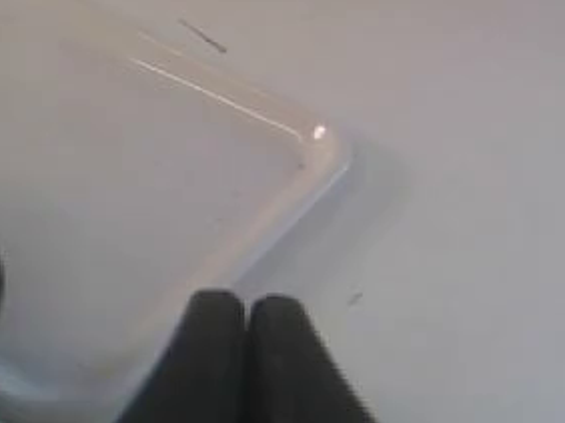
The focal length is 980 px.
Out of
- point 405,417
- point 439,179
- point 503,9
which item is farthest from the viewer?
point 503,9

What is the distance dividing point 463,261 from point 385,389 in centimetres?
7.4

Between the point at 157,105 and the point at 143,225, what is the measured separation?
81 mm

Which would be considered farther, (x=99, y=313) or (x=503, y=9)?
(x=503, y=9)

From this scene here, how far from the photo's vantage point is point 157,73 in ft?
1.537

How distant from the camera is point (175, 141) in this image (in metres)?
0.432

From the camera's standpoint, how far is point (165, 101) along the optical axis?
453 mm

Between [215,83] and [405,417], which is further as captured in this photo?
[215,83]

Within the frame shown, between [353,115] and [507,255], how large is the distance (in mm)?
104

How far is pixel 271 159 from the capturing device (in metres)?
0.429

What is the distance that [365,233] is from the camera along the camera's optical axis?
39.9 cm

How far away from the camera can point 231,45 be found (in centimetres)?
49.7

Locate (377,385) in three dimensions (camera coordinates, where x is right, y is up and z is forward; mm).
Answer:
(32, -58, 342)

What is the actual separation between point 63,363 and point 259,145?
0.142m

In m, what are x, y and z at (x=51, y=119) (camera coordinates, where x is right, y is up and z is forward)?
(-0.103, 0.041, 0.435)

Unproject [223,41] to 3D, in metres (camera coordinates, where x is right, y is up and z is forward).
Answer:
(-0.030, 0.087, 0.499)

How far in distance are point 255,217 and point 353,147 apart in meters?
0.068

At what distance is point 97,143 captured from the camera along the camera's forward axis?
425 mm

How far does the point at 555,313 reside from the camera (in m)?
0.375

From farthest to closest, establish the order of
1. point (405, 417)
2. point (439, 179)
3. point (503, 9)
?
point (503, 9) → point (439, 179) → point (405, 417)

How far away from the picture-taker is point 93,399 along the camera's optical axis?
32.7cm

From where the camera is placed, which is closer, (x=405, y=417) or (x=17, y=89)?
(x=405, y=417)
